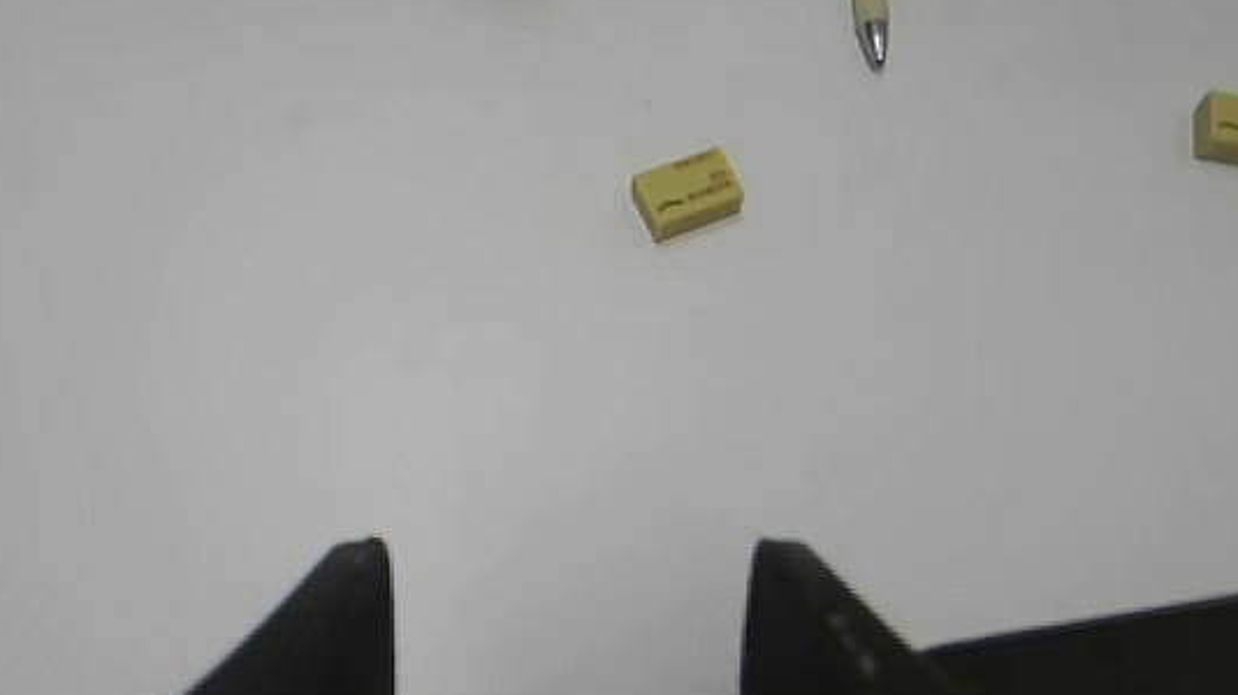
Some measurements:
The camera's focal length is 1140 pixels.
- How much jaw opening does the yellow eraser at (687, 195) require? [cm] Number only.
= 2.3
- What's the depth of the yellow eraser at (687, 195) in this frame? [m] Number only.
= 0.371
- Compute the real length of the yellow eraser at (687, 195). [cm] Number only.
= 3.4
